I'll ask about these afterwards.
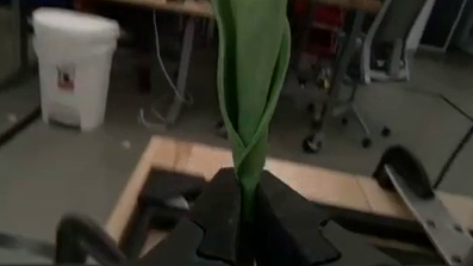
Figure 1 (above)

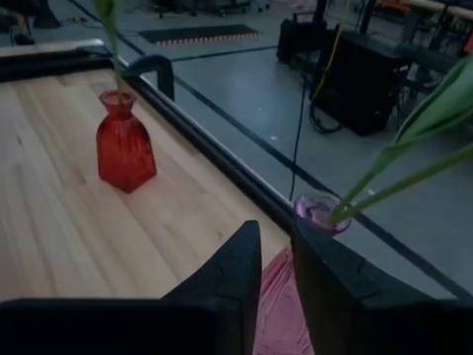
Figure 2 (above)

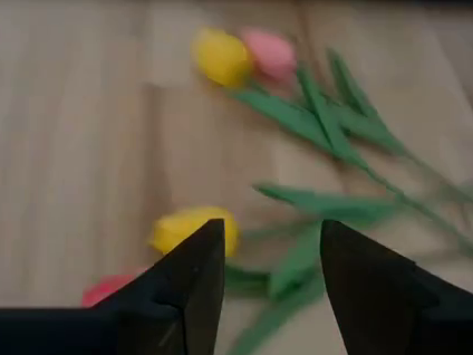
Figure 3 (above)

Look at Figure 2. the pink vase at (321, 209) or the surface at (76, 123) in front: pink vase at (321, 209)
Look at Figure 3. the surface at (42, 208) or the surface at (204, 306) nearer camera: surface at (204, 306)
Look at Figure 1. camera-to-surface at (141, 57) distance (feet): 9
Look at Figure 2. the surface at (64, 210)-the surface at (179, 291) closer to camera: surface at (179, 291)
